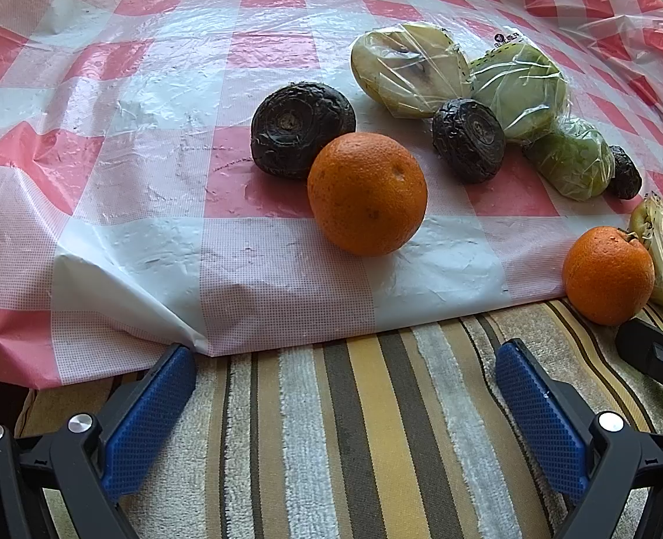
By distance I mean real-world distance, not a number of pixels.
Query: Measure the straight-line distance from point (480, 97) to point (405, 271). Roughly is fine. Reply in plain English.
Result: roughly 4 inches
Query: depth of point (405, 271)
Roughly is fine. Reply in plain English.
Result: Somewhere near 5 inches.
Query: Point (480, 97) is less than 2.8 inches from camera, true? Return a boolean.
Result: false
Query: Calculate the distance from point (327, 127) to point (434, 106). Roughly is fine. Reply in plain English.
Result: That's roughly 3 inches.
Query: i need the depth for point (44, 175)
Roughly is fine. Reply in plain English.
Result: Close to 4 inches.
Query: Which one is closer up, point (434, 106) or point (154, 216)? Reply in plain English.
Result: Closer: point (154, 216)
